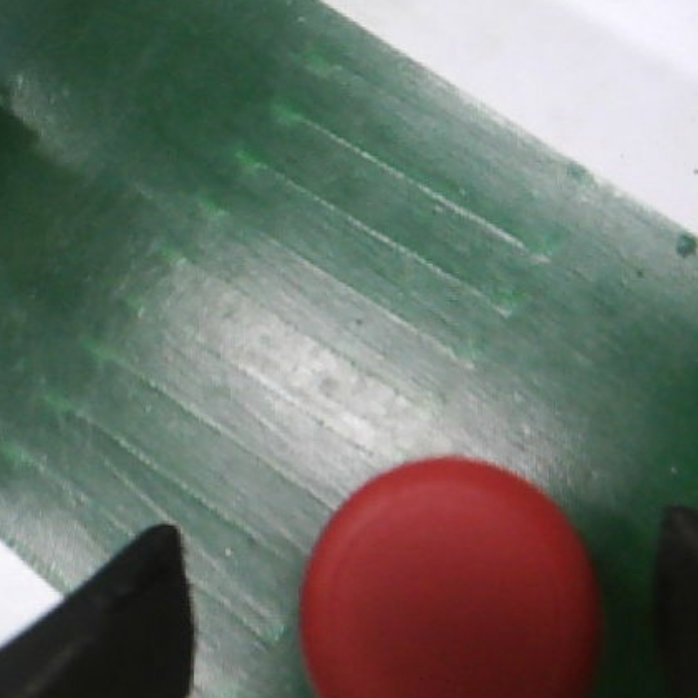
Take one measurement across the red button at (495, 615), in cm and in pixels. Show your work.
Real span ≈ 4.0 cm
Edge pixels: (302, 615), (601, 615)
Span in pixels = 601 - 302 = 299 px
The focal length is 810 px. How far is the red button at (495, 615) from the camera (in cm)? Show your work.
Depth = focal length * real span / span in pixels = 810 * 4.0 / 299 = 10.8 cm
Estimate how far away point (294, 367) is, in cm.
18.7
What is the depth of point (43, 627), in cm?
8.5
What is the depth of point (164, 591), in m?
0.110
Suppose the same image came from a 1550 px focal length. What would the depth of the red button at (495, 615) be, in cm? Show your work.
Depth = focal length * real span / span in pixels = 1550 * 4.0 / 299 = 20.7 cm
